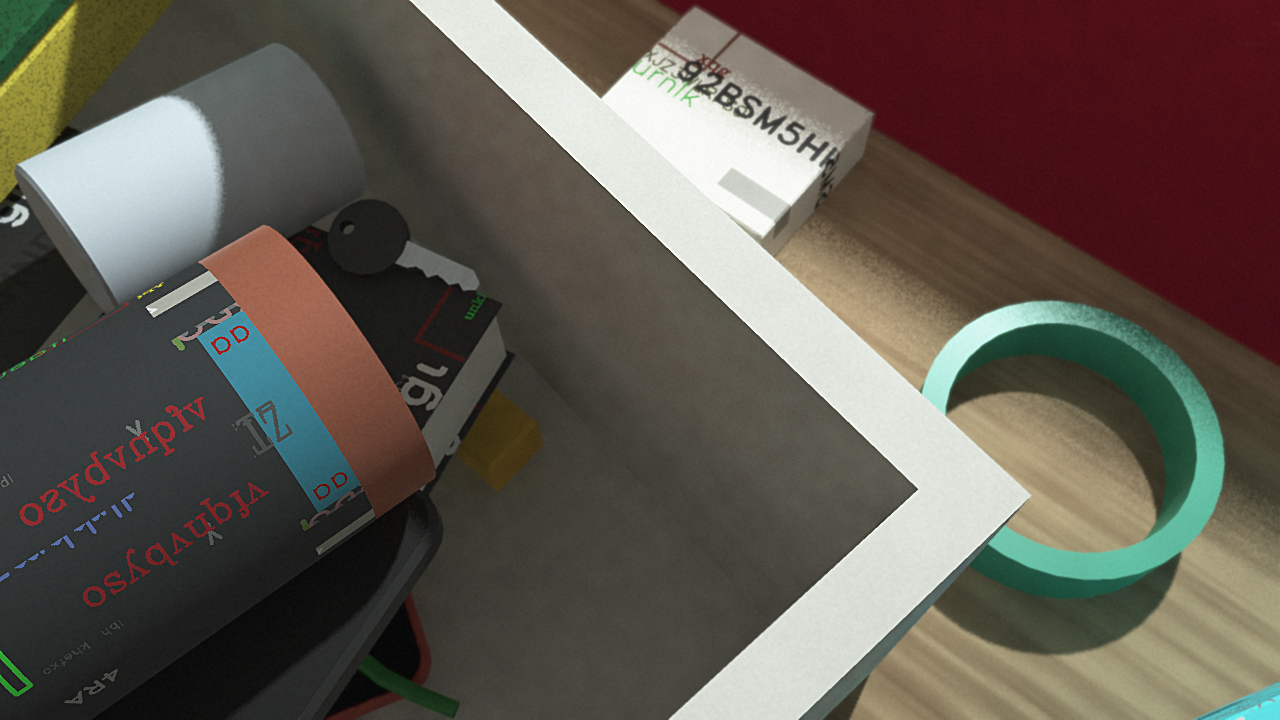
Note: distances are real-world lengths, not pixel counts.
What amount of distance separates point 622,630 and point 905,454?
0.577 feet

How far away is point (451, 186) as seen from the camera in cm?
31.0

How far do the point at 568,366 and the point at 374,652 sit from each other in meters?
0.10

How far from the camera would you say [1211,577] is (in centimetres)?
34.8

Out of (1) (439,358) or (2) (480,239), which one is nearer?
(1) (439,358)

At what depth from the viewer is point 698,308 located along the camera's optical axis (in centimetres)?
21.5

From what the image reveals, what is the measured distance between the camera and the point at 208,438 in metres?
0.20

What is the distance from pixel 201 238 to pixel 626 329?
4.27 inches

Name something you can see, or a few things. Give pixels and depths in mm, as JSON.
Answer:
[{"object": "box", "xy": [742, 125], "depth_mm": 394}]

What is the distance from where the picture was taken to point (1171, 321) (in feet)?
1.27

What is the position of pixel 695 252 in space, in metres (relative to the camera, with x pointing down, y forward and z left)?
(-0.020, 0.207, -0.010)

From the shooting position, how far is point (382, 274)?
0.978ft

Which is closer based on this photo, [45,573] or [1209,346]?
[45,573]

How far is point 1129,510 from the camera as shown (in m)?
0.36

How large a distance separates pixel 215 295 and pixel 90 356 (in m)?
0.02

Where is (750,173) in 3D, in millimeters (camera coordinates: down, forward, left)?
(-64, 385, -38)

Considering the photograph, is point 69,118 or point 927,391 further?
point 927,391

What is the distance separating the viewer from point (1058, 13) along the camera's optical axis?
528mm
